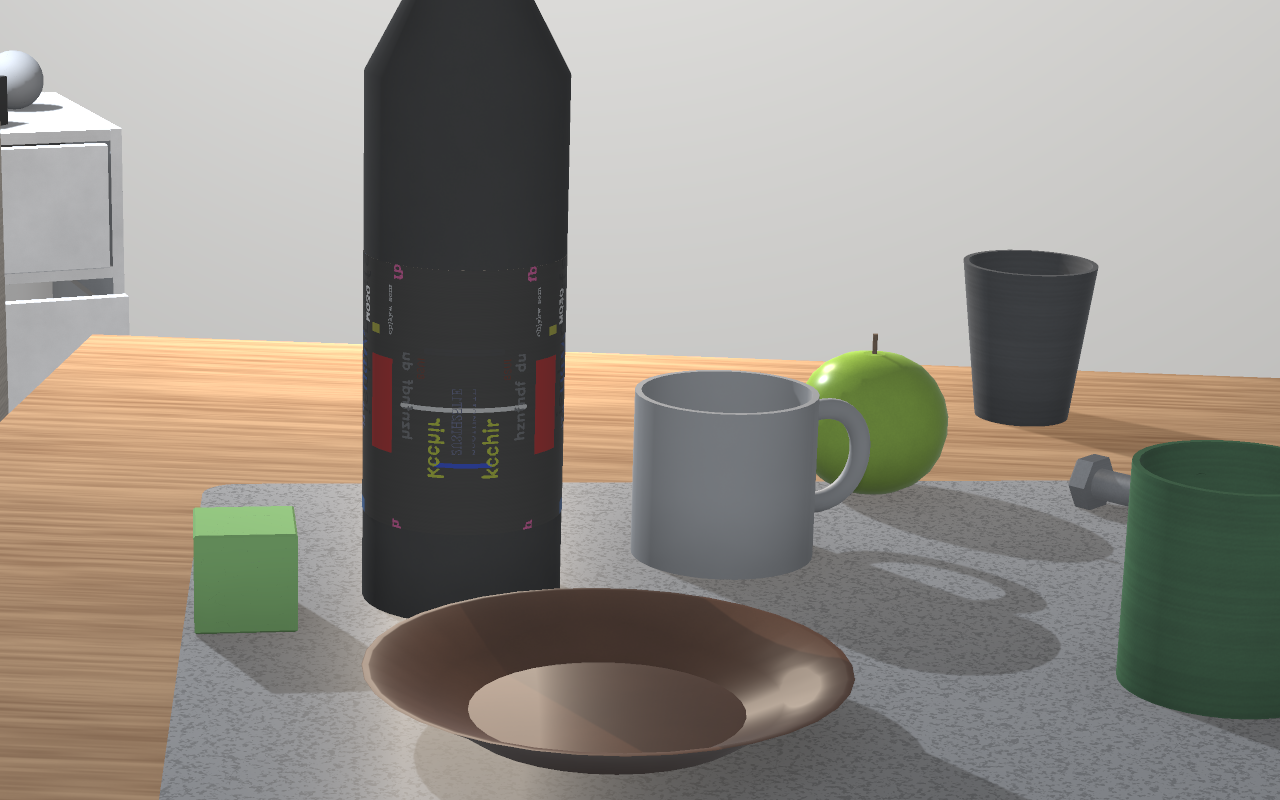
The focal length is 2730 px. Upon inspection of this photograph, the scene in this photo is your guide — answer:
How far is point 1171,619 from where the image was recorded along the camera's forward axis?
3.586ft

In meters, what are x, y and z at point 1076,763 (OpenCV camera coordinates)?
(0.166, 0.138, 1.040)

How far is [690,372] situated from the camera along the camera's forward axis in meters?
1.305

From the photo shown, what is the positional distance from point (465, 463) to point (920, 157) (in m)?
3.573

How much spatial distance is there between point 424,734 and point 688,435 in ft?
0.789

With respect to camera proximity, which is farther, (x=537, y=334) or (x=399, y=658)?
(x=537, y=334)

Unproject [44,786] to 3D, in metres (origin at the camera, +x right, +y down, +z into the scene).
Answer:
(-0.216, 0.140, 0.992)

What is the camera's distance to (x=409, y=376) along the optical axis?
3.790ft

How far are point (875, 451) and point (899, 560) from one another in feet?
0.283

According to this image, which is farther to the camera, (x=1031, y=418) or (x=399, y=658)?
(x=1031, y=418)

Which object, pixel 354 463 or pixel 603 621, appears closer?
pixel 603 621

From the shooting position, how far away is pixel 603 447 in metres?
1.468

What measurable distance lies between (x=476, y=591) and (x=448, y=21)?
9.57 inches

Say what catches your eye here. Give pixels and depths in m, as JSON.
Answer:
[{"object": "mug", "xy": [733, 472], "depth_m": 1.235}]

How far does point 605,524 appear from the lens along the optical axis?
1.327m

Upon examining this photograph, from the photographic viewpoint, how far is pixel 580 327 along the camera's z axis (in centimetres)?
494.2

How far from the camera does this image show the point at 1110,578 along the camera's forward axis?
4.154 ft

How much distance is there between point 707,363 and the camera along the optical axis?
166.4cm
